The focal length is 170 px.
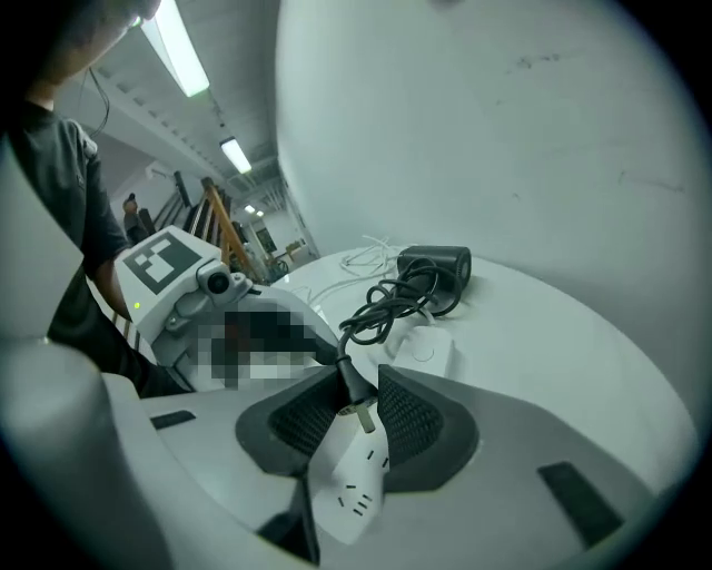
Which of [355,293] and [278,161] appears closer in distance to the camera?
[355,293]

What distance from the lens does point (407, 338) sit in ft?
0.59

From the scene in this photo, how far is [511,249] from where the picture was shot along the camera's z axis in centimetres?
23.1

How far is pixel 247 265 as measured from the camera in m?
2.30

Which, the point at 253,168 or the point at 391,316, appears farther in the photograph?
the point at 253,168

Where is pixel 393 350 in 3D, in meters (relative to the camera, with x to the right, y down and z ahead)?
(0.048, 0.086, 0.208)

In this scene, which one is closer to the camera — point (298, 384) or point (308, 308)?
point (298, 384)

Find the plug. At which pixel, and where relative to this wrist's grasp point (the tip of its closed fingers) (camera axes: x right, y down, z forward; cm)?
(350, 385), offset (0.3, 1.0, -1.1)

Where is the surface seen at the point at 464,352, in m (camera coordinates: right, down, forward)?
(0.123, 0.078, 0.165)

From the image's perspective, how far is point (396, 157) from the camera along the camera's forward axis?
1.204 feet

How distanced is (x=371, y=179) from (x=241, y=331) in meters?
0.58

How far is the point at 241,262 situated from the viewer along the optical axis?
2.26 m

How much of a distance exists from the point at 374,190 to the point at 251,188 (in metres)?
4.08

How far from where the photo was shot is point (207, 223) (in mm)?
1579

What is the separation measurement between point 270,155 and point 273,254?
221.9 centimetres

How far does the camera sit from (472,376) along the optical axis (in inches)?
5.42

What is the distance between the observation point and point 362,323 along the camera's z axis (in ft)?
0.54

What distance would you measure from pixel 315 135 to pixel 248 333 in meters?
1.03

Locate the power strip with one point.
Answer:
[353,481]
